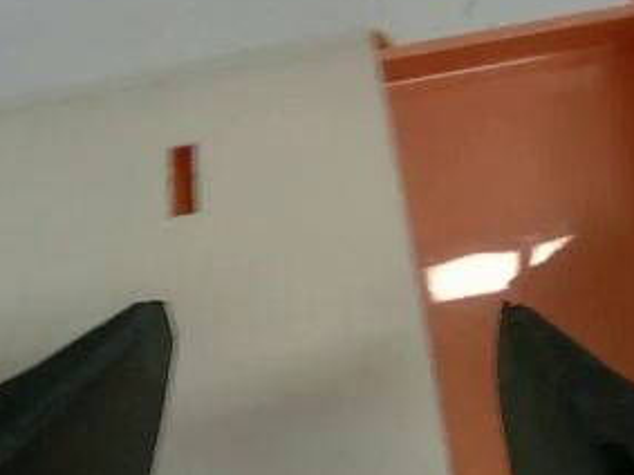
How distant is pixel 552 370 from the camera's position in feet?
0.358

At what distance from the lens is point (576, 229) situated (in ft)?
0.909

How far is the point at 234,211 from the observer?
226mm

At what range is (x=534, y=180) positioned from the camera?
0.279m

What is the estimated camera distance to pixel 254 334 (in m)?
0.216

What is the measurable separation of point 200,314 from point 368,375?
0.044 meters

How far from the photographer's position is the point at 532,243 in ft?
0.910

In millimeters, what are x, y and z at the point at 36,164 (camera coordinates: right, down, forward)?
(-76, -20, 244)

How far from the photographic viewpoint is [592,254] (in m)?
0.276

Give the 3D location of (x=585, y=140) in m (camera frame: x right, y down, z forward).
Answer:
(0.087, -0.032, 0.280)

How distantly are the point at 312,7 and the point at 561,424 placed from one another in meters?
0.408

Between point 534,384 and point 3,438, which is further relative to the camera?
point 534,384

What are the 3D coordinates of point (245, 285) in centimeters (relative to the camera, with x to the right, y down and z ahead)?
(-1.7, 1.2, 21.9)

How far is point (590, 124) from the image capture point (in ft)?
0.921

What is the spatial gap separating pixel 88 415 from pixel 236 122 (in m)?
0.141

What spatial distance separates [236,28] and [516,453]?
388mm

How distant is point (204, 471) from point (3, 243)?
0.261 feet

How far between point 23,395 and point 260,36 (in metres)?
0.396

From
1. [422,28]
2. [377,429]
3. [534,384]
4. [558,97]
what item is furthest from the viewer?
[422,28]

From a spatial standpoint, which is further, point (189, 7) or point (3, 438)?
point (189, 7)

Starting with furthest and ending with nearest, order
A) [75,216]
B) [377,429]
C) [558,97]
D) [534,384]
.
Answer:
[558,97] > [75,216] > [377,429] > [534,384]

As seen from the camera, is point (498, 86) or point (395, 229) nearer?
point (395, 229)

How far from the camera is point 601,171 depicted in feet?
0.913
